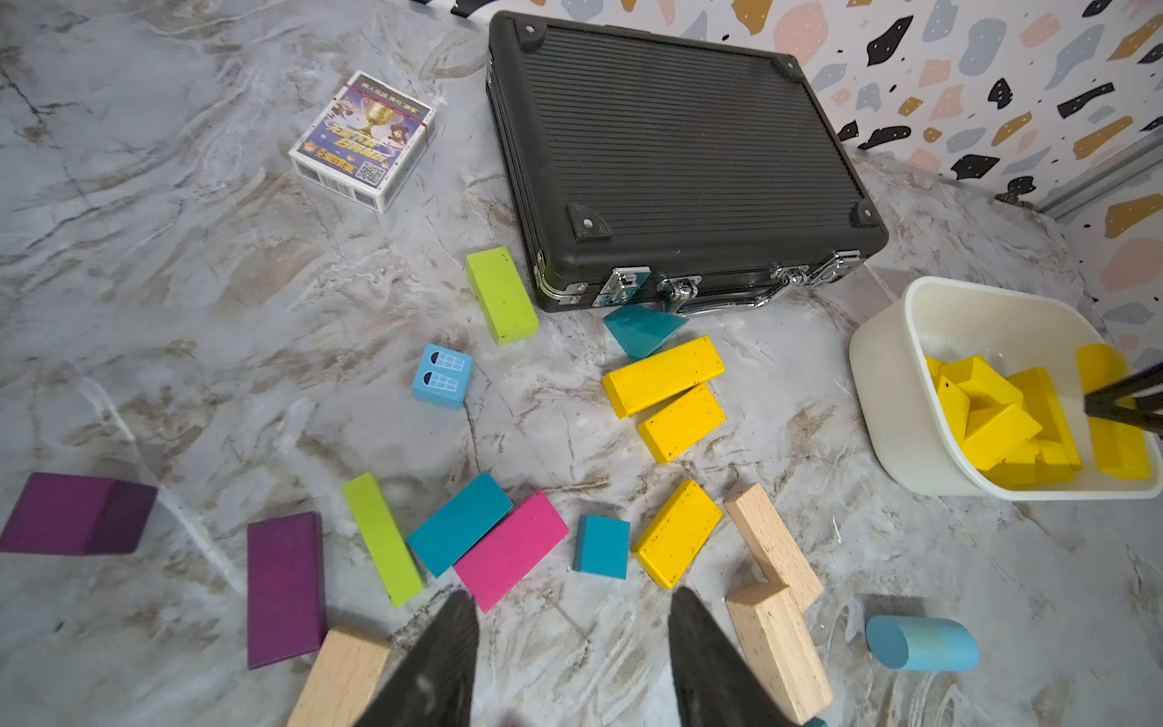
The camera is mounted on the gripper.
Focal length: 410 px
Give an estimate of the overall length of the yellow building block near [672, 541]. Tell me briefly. Roughly 6.0 cm.
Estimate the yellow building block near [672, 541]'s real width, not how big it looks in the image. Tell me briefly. roughly 3.3 cm
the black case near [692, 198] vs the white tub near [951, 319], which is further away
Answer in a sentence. The white tub lies farther out.
